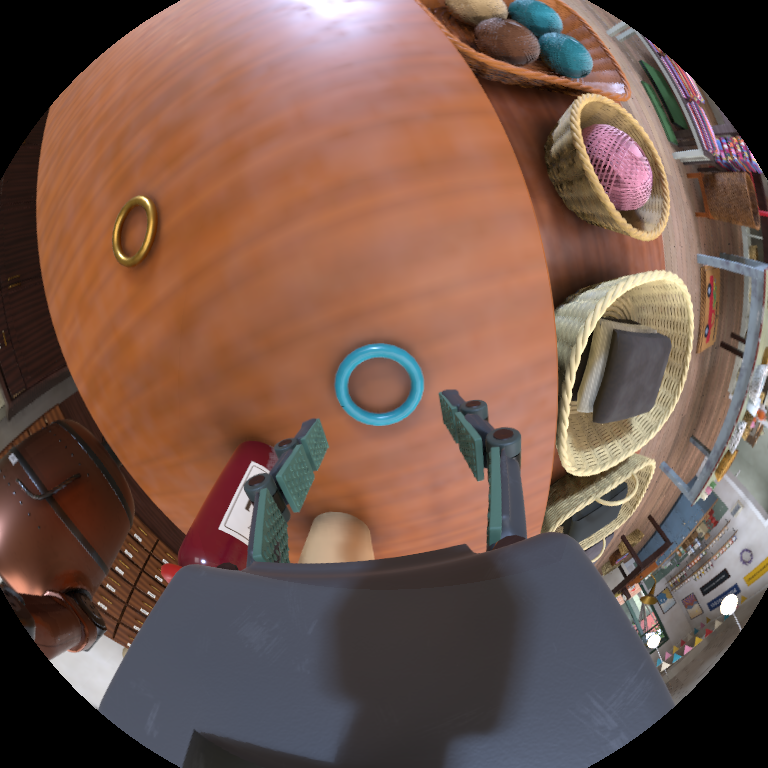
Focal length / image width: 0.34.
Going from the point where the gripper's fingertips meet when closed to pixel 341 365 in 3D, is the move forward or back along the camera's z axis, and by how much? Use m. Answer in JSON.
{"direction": "forward", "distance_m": 0.050}

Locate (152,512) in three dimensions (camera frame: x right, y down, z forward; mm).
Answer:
(-1908, 1059, 1367)

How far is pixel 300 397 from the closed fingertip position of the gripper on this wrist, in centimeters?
10.7

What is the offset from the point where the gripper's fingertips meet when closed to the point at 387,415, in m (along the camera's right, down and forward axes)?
(0.005, -0.002, 0.073)

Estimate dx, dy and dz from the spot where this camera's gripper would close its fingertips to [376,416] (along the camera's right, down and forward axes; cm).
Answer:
(-0.5, -0.1, 7.3)

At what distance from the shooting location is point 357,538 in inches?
11.15

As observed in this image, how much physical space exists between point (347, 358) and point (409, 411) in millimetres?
74

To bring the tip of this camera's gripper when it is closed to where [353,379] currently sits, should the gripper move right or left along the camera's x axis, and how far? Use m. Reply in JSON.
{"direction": "left", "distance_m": 0.026}

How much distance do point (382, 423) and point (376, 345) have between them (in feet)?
0.242

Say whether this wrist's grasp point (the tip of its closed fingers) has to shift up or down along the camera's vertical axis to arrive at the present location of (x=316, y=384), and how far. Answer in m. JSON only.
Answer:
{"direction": "up", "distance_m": 0.030}

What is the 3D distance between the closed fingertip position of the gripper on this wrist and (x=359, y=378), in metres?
0.077

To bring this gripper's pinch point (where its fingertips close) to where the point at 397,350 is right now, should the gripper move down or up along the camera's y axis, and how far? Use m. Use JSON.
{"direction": "up", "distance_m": 0.058}

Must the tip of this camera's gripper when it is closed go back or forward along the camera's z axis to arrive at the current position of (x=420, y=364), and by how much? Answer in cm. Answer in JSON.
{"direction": "forward", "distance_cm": 6.2}

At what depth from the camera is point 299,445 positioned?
0.144m

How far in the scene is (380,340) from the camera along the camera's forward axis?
219 mm

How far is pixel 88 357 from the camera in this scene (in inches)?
7.97

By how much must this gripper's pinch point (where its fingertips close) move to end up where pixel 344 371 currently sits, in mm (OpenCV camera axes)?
(-31, -41, 50)

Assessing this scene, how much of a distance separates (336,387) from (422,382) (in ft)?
0.245

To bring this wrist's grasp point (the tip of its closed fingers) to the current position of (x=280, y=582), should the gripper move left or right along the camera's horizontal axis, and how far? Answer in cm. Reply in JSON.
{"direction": "left", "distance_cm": 1.8}

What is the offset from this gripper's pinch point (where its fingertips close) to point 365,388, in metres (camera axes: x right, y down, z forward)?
(-0.015, -0.027, 0.070)
